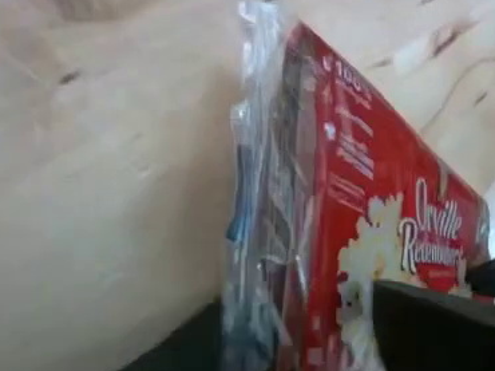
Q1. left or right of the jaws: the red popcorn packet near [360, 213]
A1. The answer is right.

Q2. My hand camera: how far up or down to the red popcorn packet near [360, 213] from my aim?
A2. That's 2.0 cm up, gripper frame.

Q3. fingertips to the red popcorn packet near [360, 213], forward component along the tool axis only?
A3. Around 1.0 cm forward.

